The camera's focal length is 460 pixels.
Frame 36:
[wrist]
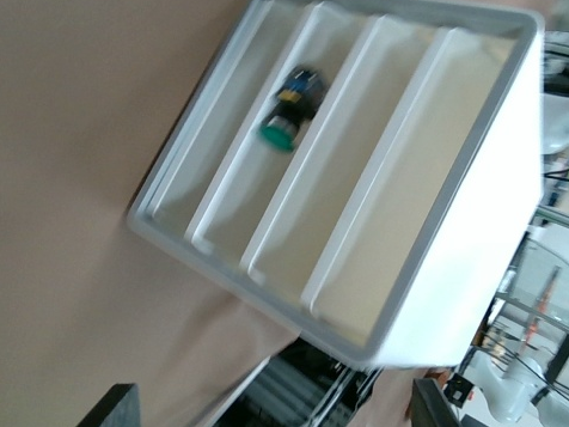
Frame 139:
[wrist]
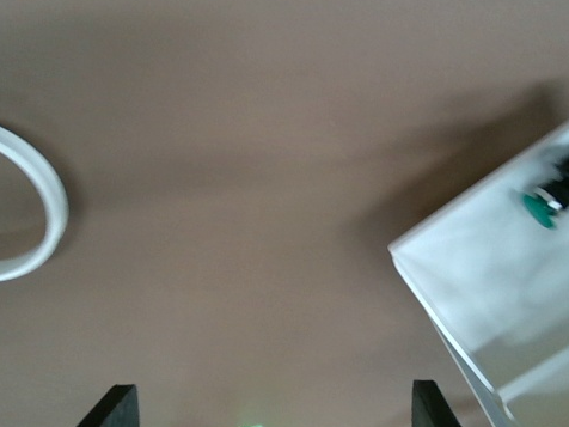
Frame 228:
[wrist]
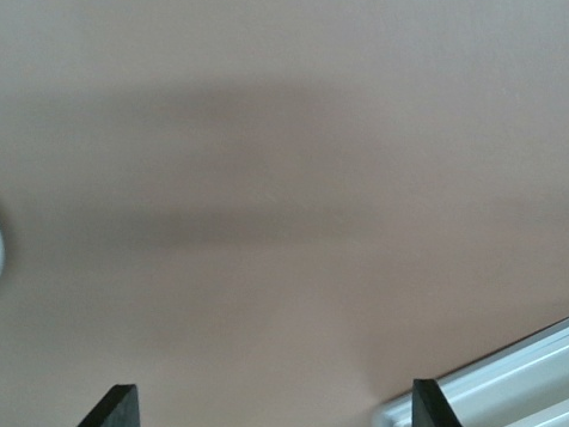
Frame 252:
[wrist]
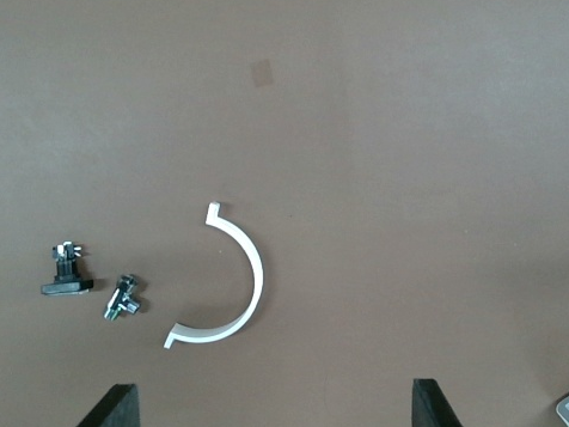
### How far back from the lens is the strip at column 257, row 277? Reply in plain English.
The depth of the strip at column 257, row 277 is 57.4 centimeters.

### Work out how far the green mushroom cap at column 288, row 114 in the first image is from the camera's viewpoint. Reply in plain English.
From the lens, the green mushroom cap at column 288, row 114 in the first image is about 43.5 centimeters away.

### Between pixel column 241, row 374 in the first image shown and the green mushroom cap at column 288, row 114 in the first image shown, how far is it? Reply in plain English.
distance from the green mushroom cap at column 288, row 114 in the first image shown to pixel column 241, row 374 in the first image shown is roughly 49.5 centimeters

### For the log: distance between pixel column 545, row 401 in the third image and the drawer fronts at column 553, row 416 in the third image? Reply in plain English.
Measured in 3D, the distance from pixel column 545, row 401 in the third image to the drawer fronts at column 553, row 416 in the third image is 3.1 centimeters.

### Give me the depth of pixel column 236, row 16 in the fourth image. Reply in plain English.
Looking through the camera, pixel column 236, row 16 in the fourth image is about 55.0 centimeters away.

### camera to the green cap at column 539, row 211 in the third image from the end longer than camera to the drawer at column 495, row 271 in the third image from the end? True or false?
false

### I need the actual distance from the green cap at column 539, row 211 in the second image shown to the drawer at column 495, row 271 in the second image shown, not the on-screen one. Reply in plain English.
Measured in 3D, the distance from the green cap at column 539, row 211 in the second image shown to the drawer at column 495, row 271 in the second image shown is 9.2 centimeters.

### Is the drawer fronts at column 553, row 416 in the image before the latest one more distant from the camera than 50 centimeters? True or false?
false

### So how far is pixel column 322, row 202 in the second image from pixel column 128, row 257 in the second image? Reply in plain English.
In the real scene, pixel column 322, row 202 in the second image and pixel column 128, row 257 in the second image are separated by 20.8 centimeters, point to point.

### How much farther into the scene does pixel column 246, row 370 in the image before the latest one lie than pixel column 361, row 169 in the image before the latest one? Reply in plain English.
Depth-wise, pixel column 246, row 370 in the image before the latest one exceeds pixel column 361, row 169 in the image before the latest one by 9.1 centimeters.

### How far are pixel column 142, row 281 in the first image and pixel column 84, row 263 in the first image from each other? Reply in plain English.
The straight-line distance between pixel column 142, row 281 in the first image and pixel column 84, row 263 in the first image is 8.1 centimeters.

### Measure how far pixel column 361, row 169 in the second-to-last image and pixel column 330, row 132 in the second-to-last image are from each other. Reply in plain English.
The estimated distance from pixel column 330, row 132 in the second-to-last image to pixel column 361, row 169 in the second-to-last image is 4.1 centimeters.

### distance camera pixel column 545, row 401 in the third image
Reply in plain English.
Pixel column 545, row 401 in the third image appears at a camera distance of 39.5 centimeters.

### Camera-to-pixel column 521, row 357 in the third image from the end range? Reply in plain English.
Pixel column 521, row 357 in the third image from the end sits 46.6 centimeters from the camera.

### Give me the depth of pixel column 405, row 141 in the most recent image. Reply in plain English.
Pixel column 405, row 141 in the most recent image lies at roughly 55.1 centimeters from the camera.

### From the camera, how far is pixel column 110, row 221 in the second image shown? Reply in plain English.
The distance from the camera to pixel column 110, row 221 in the second image shown comes out to 45.9 centimeters.

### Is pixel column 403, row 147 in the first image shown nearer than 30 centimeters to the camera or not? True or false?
false

